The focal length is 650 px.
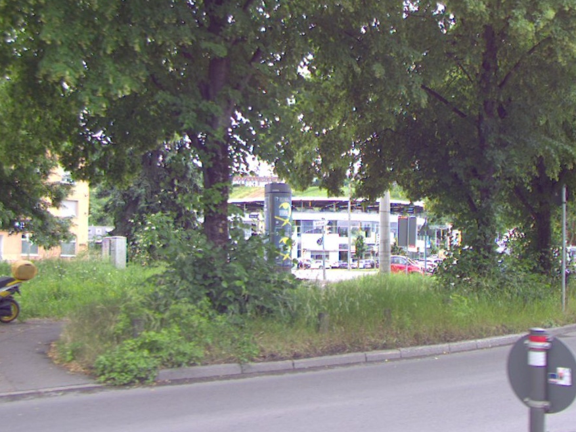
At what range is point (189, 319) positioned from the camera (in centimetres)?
889

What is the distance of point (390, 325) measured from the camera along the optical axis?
34.7ft

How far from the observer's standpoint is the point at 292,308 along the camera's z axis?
10.7 meters

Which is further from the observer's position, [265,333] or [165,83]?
[165,83]

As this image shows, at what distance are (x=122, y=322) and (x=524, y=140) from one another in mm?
10782

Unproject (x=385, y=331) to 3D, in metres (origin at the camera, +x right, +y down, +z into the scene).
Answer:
(1.53, 1.78, 10.35)

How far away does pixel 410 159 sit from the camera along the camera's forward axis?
17607 mm

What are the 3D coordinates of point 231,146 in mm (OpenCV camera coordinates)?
(-1019, -1184, 11514)

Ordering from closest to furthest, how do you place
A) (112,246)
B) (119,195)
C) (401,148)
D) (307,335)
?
1. (307,335)
2. (401,148)
3. (112,246)
4. (119,195)

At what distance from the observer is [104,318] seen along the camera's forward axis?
9935mm

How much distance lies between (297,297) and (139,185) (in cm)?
1808

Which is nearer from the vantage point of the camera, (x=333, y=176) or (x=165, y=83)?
(x=165, y=83)

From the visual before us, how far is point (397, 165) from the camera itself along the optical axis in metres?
17.0

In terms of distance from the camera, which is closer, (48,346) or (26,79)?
(48,346)

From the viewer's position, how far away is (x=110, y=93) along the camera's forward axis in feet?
28.7

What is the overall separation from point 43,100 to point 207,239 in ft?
14.3

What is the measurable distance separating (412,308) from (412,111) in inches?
385

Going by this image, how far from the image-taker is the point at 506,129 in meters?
16.0

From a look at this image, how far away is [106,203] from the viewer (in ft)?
94.5

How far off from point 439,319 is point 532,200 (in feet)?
47.1

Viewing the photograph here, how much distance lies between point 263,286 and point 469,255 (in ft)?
25.4

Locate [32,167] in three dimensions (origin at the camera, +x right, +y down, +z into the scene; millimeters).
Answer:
(-8828, -1590, 21808)

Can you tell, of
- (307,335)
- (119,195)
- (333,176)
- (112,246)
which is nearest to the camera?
(307,335)
